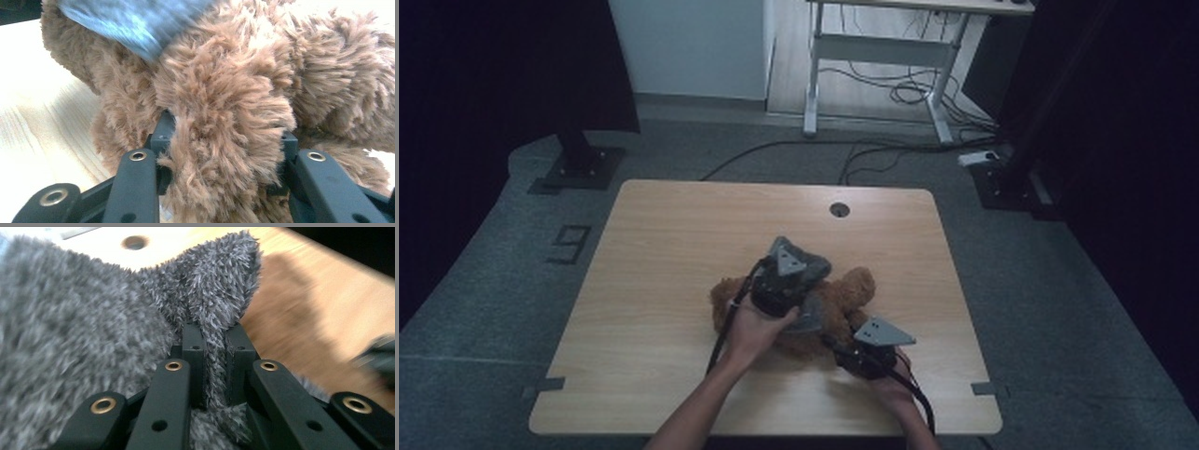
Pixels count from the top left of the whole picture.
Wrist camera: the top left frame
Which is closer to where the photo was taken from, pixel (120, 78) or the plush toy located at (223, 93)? plush toy located at (223, 93)
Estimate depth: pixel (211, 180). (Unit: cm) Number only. 6.9
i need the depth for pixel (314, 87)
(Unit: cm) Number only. 7.9
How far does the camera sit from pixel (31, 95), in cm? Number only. 21.7
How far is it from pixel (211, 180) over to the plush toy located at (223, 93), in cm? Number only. 3.1
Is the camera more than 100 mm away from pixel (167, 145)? No
